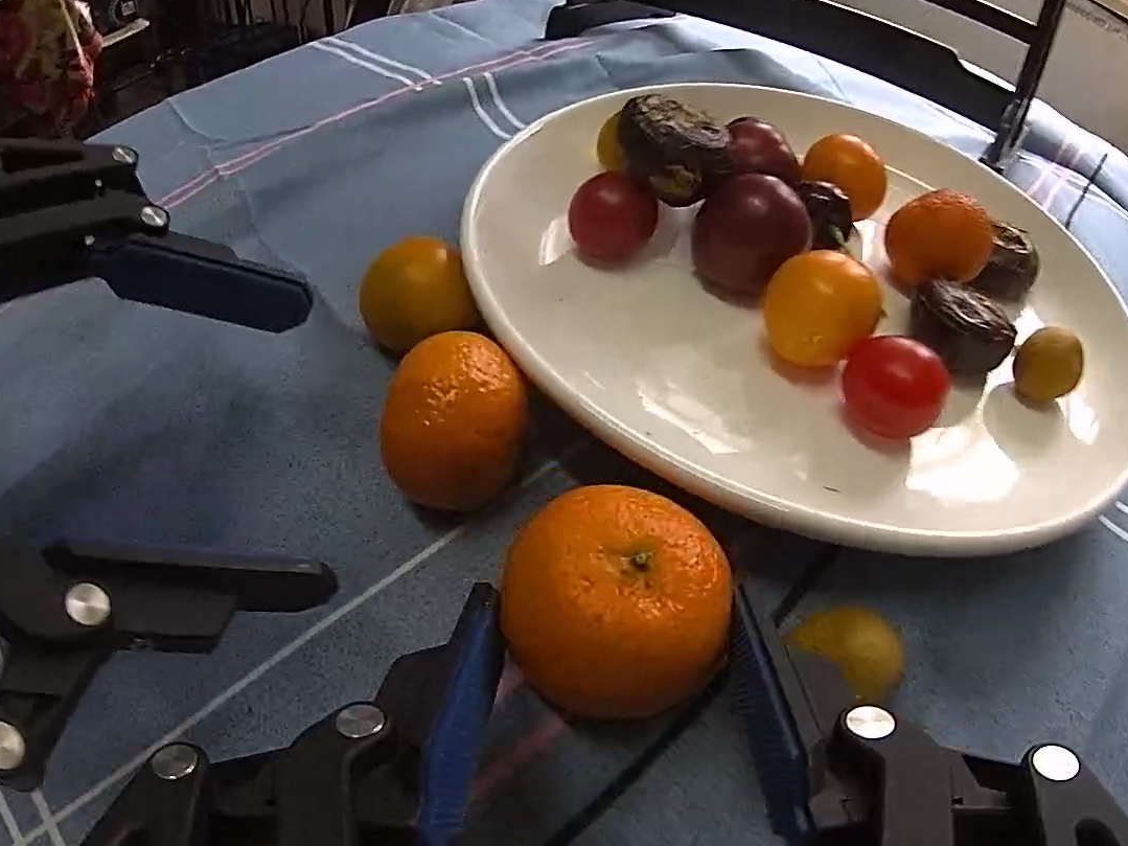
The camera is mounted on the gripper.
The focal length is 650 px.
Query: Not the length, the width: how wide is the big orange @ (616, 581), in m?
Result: Best guess: 0.041 m.
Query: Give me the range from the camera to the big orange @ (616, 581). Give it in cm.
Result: The big orange @ (616, 581) sits about 10.6 cm away.
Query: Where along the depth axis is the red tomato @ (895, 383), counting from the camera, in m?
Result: Around 0.164 m.
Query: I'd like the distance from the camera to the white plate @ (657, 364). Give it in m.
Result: 0.193 m, roughly.
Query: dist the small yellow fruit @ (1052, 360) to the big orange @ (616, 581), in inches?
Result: Around 6.8 in.
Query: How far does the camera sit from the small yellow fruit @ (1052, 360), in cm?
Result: About 18.2 cm from the camera.
